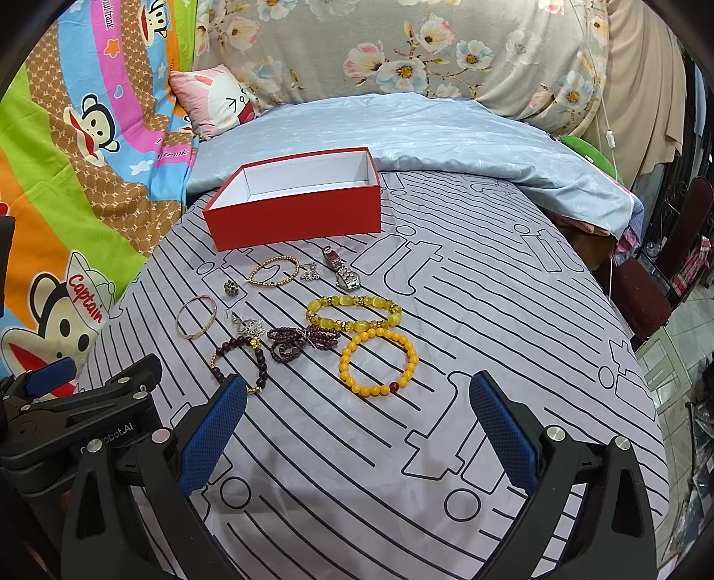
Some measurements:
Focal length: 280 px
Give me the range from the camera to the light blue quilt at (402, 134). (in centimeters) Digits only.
58.4
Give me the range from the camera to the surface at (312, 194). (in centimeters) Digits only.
29.8
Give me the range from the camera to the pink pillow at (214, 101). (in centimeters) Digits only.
72.4
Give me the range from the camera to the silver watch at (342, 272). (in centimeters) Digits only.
29.1
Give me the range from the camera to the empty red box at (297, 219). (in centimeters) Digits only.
32.1
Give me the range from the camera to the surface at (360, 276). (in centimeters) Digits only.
29.3
